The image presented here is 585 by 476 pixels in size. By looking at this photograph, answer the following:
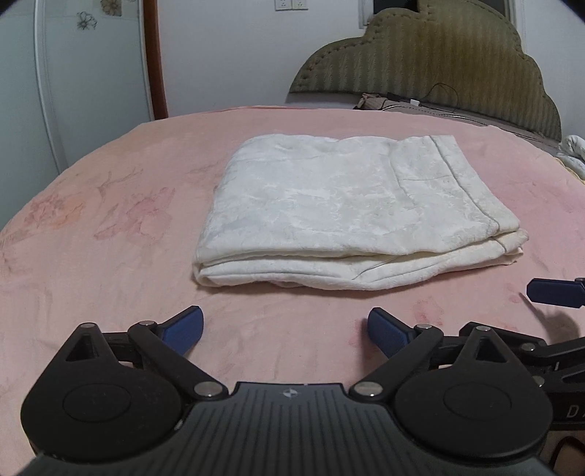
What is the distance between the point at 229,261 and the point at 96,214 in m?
0.207

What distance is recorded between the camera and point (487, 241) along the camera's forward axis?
0.622ft

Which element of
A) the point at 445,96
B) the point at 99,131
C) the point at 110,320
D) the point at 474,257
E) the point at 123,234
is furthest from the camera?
the point at 445,96

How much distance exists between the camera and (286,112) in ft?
2.026

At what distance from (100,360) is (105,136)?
1.233 m

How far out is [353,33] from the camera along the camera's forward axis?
1117 millimetres

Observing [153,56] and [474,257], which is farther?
[153,56]

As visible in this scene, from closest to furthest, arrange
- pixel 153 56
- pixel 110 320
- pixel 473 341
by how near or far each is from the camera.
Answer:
pixel 473 341 → pixel 110 320 → pixel 153 56

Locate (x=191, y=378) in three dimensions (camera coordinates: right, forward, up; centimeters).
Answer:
(-2.7, 6.5, -3.6)

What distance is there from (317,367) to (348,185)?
0.174 metres

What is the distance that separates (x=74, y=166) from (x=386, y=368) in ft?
1.870

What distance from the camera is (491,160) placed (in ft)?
1.398

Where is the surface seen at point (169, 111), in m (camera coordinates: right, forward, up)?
(-0.721, 1.352, 0.794)

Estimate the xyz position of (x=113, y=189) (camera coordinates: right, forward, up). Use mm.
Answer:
(-234, 300, 76)

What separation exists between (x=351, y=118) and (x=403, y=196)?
1.437ft

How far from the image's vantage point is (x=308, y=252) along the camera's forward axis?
6.67 inches

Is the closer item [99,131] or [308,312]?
[308,312]

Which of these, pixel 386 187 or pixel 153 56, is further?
pixel 153 56

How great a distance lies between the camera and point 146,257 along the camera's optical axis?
0.202 metres

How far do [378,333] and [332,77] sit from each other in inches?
58.17

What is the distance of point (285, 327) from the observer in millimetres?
159

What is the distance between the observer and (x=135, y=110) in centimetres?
111.1

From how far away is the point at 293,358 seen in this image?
0.142 meters
